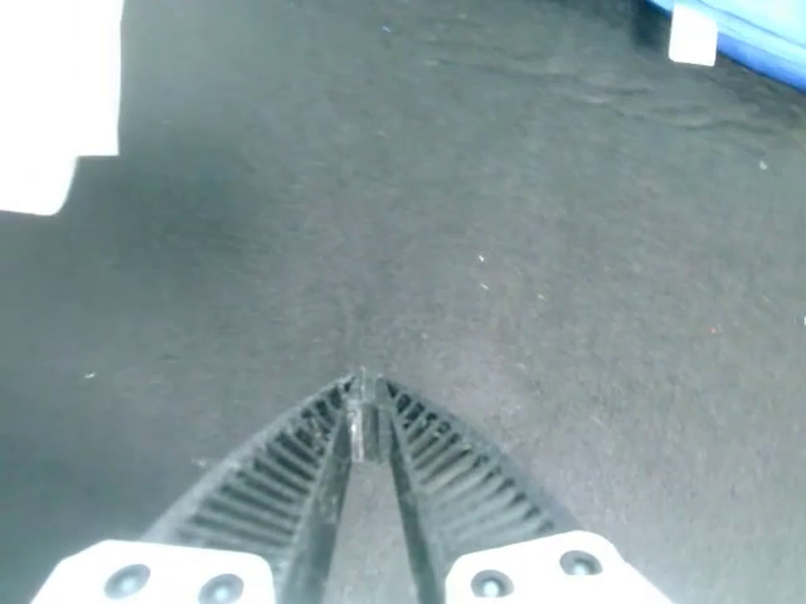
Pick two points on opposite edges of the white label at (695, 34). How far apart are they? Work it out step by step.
Real size ≈ 1.7 cm
Edge pixels: (671, 32), (716, 37)
Size in the image = √((716 − 671)² + (37 − 32)²) = 45 px
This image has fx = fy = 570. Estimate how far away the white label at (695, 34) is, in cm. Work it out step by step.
Depth = focal length × real size / size in the image = 570 × 1.7 / 45 = 21.5 cm
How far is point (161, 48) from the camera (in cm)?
18.2
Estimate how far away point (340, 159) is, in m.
0.194
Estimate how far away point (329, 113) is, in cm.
19.2
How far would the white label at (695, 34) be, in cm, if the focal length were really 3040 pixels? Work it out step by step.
Depth = focal length × real size / size in the image = 3040 × 1.7 / 45 = 114.8 cm
